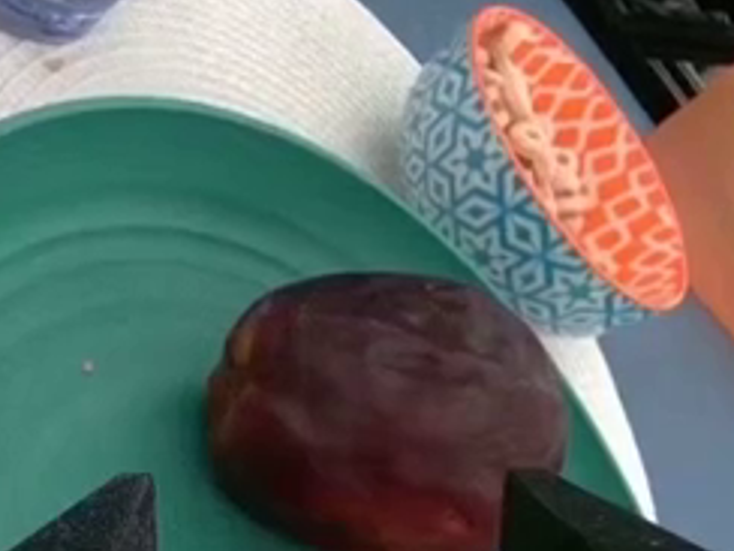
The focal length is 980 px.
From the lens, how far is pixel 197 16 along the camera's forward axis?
1.056ft

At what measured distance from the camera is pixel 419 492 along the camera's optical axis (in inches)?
7.87

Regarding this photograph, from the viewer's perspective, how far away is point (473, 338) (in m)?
0.214

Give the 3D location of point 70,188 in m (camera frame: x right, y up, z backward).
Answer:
(-0.064, 0.019, -0.206)

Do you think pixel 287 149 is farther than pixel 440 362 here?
Yes

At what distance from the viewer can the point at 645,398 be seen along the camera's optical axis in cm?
45.0

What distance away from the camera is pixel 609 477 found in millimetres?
298

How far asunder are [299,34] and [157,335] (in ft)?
0.577

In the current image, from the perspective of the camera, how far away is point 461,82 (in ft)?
1.043

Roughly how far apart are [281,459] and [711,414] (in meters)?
0.349

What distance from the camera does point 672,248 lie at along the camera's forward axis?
0.381m

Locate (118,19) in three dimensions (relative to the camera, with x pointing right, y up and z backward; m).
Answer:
(-0.075, 0.076, -0.290)

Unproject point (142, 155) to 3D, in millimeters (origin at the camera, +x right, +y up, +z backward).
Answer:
(-52, 28, -223)

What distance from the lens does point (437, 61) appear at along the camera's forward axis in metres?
0.334

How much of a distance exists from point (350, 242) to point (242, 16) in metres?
0.112

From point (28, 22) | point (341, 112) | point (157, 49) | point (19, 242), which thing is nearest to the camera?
point (19, 242)

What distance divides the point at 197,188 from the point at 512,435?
97 millimetres

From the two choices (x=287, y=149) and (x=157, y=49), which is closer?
(x=287, y=149)

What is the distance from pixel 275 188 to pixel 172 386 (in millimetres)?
62

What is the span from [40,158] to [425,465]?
0.326ft

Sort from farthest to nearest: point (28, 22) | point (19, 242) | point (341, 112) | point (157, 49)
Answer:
point (341, 112), point (157, 49), point (28, 22), point (19, 242)

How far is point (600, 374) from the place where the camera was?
0.416 meters

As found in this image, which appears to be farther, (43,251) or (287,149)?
(287,149)
